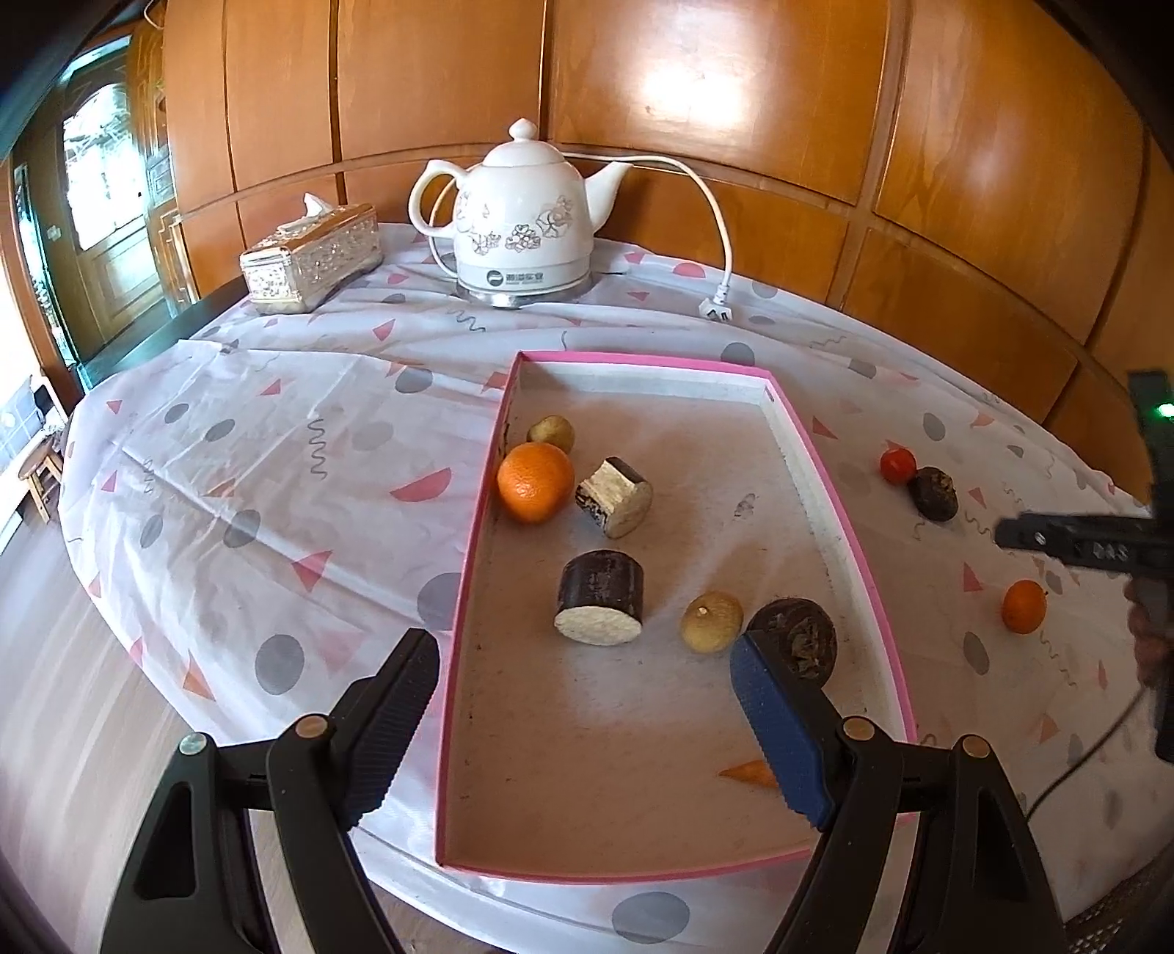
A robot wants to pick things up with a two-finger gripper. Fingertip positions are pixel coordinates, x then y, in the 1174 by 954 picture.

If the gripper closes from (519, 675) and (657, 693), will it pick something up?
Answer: No

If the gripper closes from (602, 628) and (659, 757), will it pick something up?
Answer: No

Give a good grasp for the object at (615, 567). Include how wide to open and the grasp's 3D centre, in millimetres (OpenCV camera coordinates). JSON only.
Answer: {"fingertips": [[536, 600], [663, 618]], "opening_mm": 56, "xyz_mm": [7, 43, 194]}

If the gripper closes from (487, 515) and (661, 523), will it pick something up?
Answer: No

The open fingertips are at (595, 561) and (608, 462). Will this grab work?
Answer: Yes

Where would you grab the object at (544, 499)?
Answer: [[572, 541], [578, 473]]

